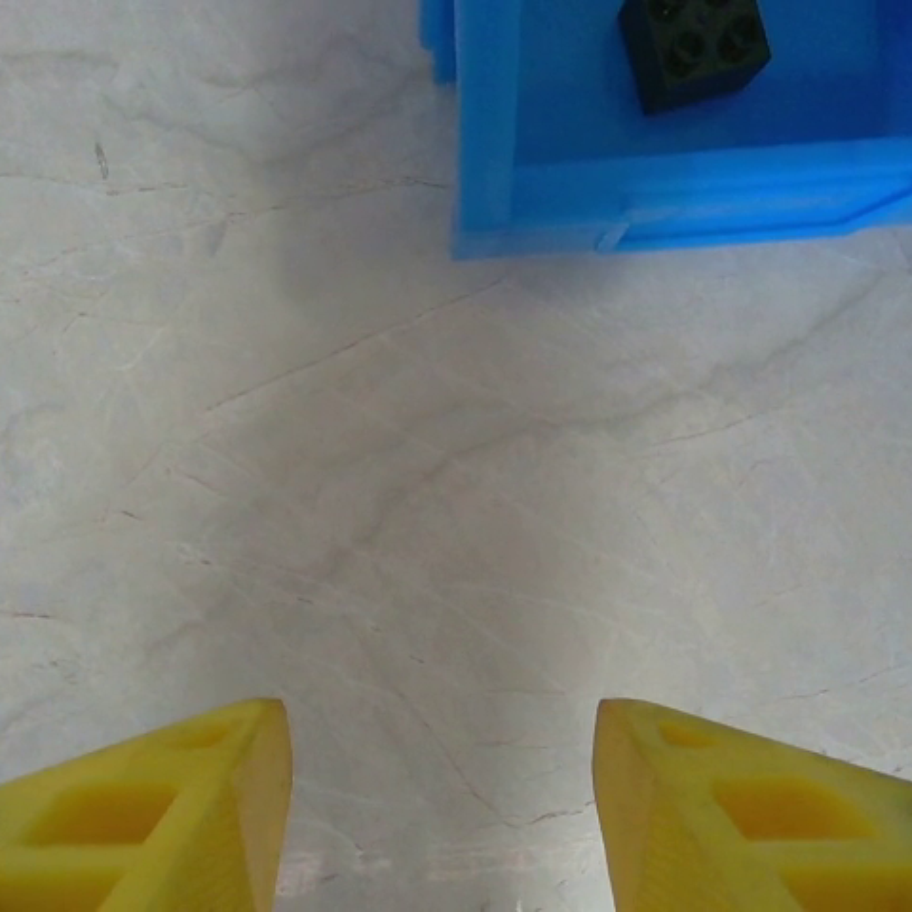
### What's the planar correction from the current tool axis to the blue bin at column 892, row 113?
Right by 13.9 cm, then up by 6.8 cm.

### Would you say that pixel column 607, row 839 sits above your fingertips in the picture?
No.

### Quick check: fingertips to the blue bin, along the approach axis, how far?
18.1 cm.

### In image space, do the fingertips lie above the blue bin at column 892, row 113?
No.

